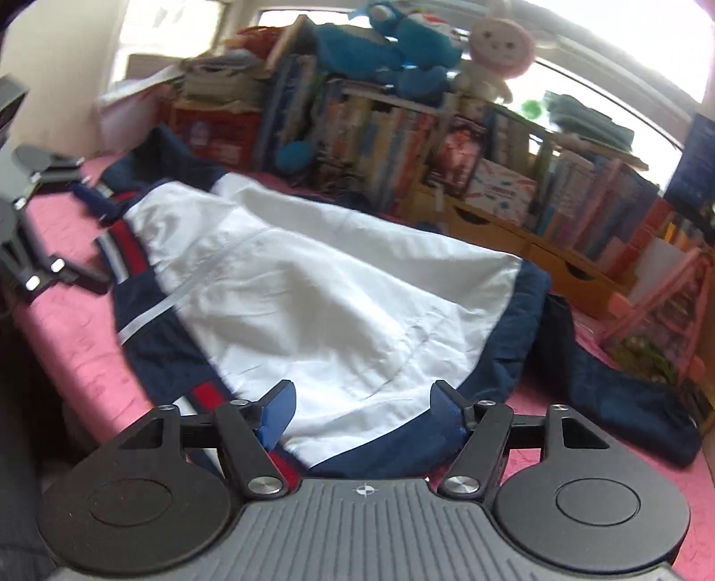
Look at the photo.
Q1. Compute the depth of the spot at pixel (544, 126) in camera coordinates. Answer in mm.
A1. 540 mm

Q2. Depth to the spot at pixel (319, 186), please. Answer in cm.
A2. 67 cm

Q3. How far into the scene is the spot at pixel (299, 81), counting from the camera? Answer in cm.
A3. 59 cm

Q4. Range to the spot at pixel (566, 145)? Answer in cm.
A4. 51 cm

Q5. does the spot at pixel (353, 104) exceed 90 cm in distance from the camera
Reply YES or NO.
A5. NO

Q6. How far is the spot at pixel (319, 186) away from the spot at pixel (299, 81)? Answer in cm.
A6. 24 cm

